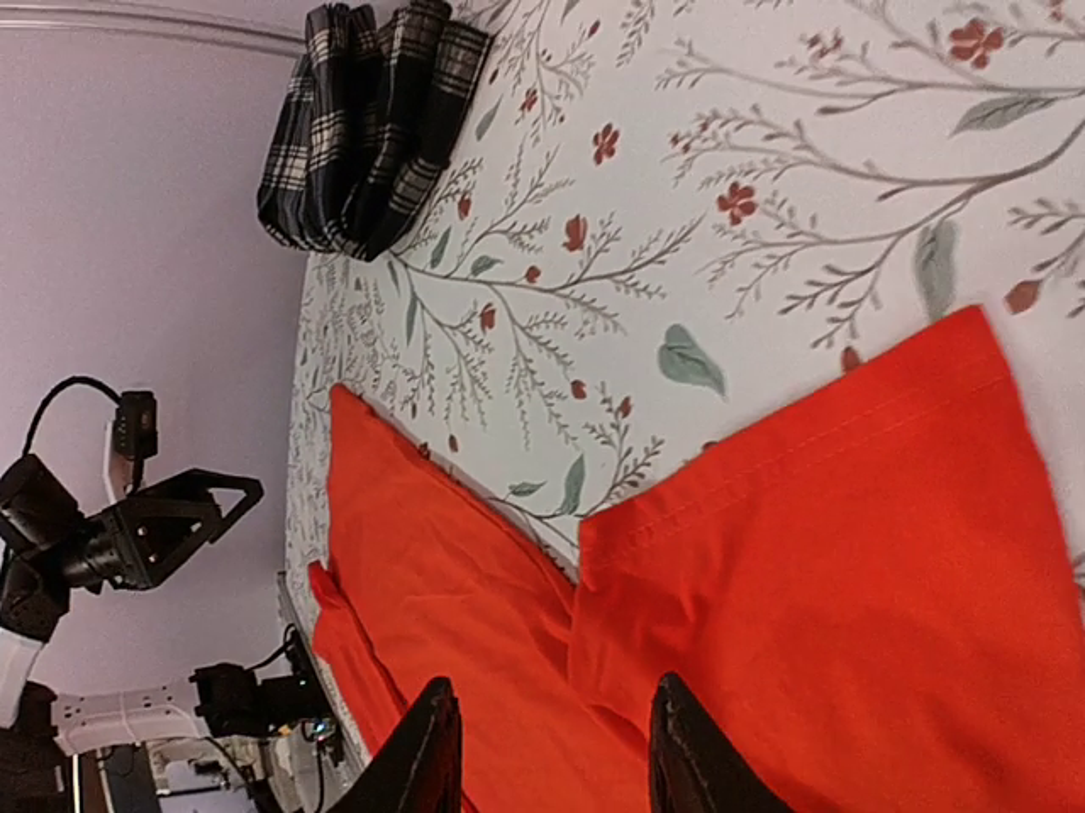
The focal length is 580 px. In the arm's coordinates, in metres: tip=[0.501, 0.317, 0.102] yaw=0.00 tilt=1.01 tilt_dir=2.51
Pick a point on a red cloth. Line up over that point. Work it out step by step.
Red cloth: pixel (853, 580)
Going straight down, the gripper lands at: (798, 599)
Gap right in the picture ≈ 0.017 m
Gap up in the picture ≈ 0.007 m
Picture right, in the arm's axes = (cos(yaw), sin(yaw)) = (cos(0.00), sin(0.00)) = (1.000, 0.000)
Picture up, in the arm's axes = (-sin(yaw), cos(yaw)) = (0.000, 1.000)
Move = gap right · picture right + gap up · picture up = 0.017 · (1.000, 0.000) + 0.007 · (0.000, 1.000) = (0.017, 0.007) m
Goal = tip + move = (0.501, 0.317) + (0.017, 0.007) = (0.518, 0.324) m
Distance to move = √(0.017² + 0.007²) = 0.018 m
Lined up before moving (within 0.02 m)? 0.018 < 0.02, so yes
